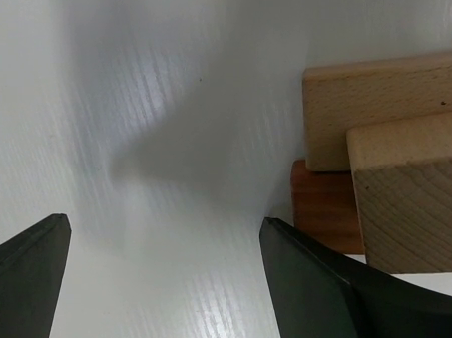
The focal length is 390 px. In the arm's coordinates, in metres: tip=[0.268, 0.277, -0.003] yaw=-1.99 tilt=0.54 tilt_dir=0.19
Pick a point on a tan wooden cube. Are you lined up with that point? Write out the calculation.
Tan wooden cube: pixel (415, 167)
Going straight down, the gripper lands at: (173, 209)
Error right in the image ≈ 0.070 m
Error up in the image ≈ 0.047 m
Image right, in the arm's axes = (cos(yaw), sin(yaw)) = (cos(-1.99), sin(-1.99)) = (-0.407, -0.913)
Image up, in the arm's axes = (-sin(yaw), cos(yaw)) = (0.913, -0.407)
Move = error right × image right + error up × image up = 0.070 × (-0.407, -0.913) + 0.047 × (0.913, -0.407) = (0.014, -0.083) m
Target = tip + move = (0.268, 0.277) + (0.014, -0.083) = (0.282, 0.194) m
Length of the move = √(0.014² + (-0.083)²) = 0.084 m
Lined up (within 0.02 m)? 0.084 ≥ 0.02, so no
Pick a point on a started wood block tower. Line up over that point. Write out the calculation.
Started wood block tower: pixel (406, 137)
Going straight down, the gripper lands at: (173, 209)
Error right in the image ≈ 0.070 m
Error up in the image ≈ 0.049 m
Image right, in the arm's axes = (cos(yaw), sin(yaw)) = (cos(-1.99), sin(-1.99)) = (-0.407, -0.913)
Image up, in the arm's axes = (-sin(yaw), cos(yaw)) = (0.913, -0.407)
Move = error right × image right + error up × image up = 0.070 × (-0.407, -0.913) + 0.049 × (0.913, -0.407) = (0.016, -0.084) m
Target = tip + move = (0.268, 0.277) + (0.016, -0.084) = (0.284, 0.193) m
Length of the move = √(0.016² + (-0.084)²) = 0.086 m
Already lined up (within 0.02 m)? 0.086 ≥ 0.02, so no
